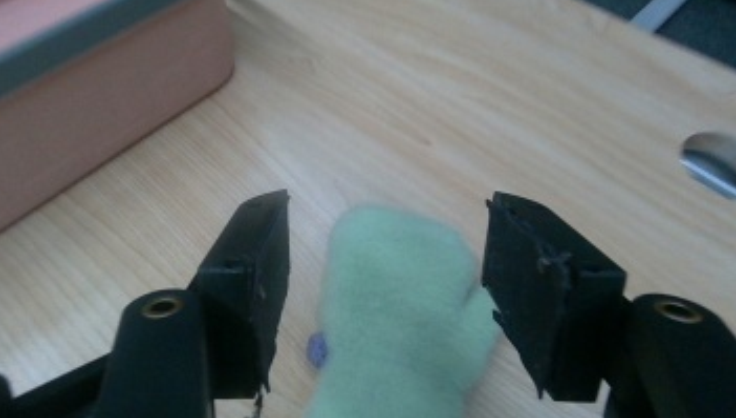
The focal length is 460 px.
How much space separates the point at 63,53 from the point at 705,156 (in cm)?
34.6

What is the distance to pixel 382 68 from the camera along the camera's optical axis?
30.4 cm

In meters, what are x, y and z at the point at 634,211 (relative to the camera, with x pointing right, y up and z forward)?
(0.146, -0.001, 0.258)

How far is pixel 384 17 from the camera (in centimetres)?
32.9

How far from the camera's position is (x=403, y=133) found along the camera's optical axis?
0.906ft

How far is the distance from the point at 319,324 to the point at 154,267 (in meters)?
0.09

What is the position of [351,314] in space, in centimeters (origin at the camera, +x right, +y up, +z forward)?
(-0.8, -4.5, 19.8)

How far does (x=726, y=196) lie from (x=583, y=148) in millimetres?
80

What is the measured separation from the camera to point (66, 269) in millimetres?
218

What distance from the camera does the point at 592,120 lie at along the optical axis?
11.46 inches

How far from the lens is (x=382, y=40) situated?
1.041 ft

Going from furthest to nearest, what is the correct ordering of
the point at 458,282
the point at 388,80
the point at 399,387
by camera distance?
the point at 388,80
the point at 458,282
the point at 399,387

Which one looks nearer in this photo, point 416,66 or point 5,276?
point 5,276

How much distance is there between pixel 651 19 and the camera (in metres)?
1.30

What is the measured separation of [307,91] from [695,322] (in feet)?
0.83

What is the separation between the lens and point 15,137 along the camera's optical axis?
7.70 inches

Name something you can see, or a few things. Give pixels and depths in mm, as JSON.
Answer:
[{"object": "green mitten", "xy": [403, 324], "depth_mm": 194}]

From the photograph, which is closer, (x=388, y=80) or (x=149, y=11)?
(x=149, y=11)
